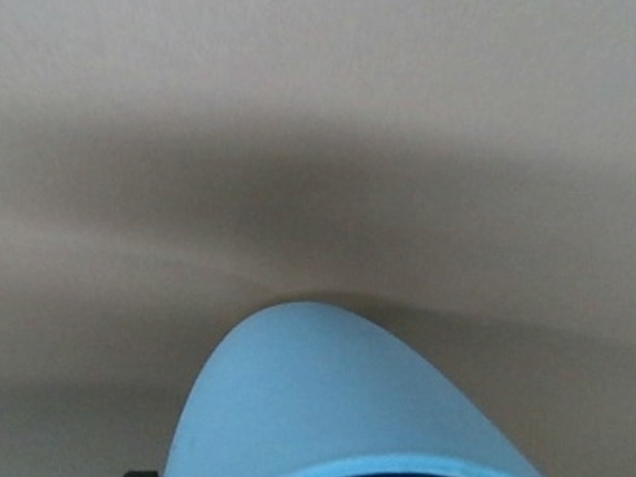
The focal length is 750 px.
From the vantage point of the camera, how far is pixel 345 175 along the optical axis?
0.768ft

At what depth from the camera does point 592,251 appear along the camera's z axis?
255 millimetres

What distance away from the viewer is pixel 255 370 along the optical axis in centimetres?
16.8

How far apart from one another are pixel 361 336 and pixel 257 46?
0.089m

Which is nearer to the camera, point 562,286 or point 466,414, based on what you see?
point 466,414

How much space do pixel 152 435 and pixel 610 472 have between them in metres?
0.164

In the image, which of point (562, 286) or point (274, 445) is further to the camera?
point (562, 286)

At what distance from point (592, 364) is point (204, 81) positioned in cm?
16.2

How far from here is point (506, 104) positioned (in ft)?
0.772

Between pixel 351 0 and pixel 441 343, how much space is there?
0.377 feet

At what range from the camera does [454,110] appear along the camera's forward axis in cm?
23.4

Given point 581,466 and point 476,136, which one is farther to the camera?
point 581,466

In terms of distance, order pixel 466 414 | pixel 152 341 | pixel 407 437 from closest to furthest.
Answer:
pixel 407 437
pixel 466 414
pixel 152 341

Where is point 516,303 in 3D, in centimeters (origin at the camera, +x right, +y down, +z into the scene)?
(6.4, 2.1, 25.6)

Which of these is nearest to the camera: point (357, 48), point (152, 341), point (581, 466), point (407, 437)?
point (407, 437)

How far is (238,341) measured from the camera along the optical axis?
206mm

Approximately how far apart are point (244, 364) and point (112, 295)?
0.077 meters

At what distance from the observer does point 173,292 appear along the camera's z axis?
0.784 feet

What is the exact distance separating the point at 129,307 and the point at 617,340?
16.4cm

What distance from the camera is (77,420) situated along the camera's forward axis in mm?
249

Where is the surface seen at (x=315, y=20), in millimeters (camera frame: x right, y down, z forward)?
(-1, -64, 218)

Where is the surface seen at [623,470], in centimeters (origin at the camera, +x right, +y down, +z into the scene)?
(10.8, 8.3, 28.4)

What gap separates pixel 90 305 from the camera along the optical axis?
0.236 metres
